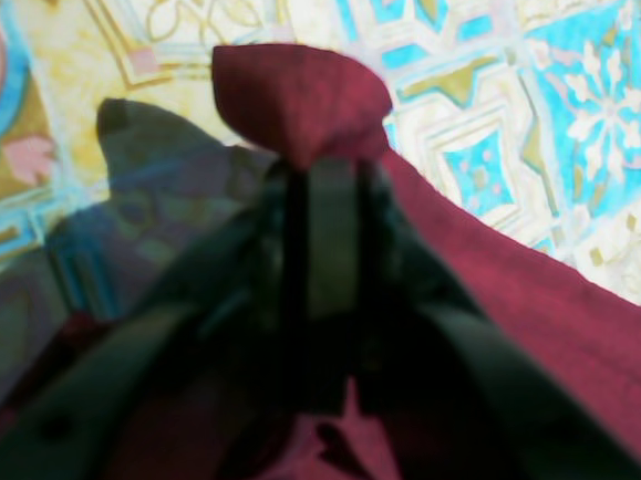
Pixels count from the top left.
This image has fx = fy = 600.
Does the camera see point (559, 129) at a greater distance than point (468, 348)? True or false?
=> True
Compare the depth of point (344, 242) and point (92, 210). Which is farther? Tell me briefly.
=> Point (92, 210) is the more distant one.
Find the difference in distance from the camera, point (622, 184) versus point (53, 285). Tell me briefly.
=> The gap is 130mm.
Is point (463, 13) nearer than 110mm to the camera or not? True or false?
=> False
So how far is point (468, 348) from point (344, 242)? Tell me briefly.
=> Close to 30mm.
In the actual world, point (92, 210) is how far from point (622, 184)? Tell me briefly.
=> Around 229mm, point to point.
